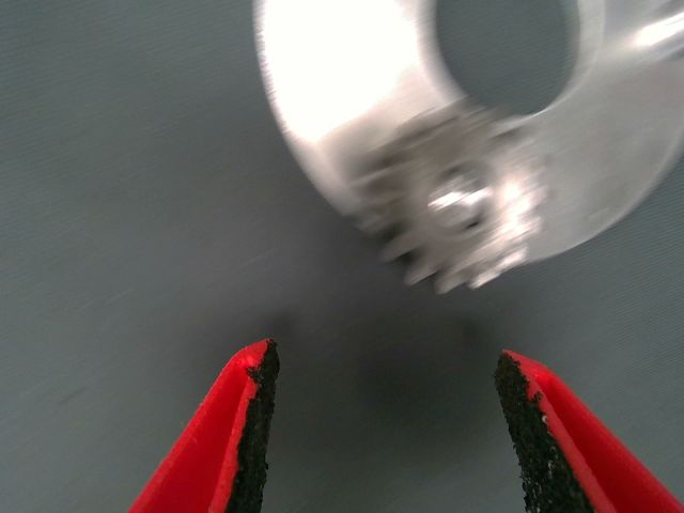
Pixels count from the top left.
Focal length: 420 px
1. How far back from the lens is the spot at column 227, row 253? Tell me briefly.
Approximately 11.7 centimeters.
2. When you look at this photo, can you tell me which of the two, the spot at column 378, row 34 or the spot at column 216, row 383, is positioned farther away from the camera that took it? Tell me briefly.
The farther one is the spot at column 378, row 34.
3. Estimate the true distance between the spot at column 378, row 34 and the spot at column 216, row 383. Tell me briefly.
9.5 centimeters
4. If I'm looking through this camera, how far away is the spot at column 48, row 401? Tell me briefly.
That's 11.5 centimeters.
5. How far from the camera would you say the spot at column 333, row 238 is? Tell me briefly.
Roughly 12.1 centimeters.
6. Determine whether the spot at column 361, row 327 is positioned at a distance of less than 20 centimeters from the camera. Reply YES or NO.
YES
